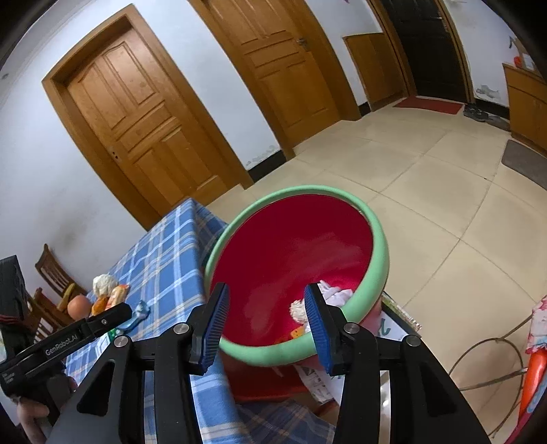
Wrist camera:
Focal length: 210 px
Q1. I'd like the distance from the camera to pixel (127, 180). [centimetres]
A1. 150

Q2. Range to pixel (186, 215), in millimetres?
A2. 411

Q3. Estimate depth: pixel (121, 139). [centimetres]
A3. 132

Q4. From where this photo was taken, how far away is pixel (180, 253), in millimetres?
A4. 314

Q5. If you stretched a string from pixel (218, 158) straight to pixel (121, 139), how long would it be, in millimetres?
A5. 910

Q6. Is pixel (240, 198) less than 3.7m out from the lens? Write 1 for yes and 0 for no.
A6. 1

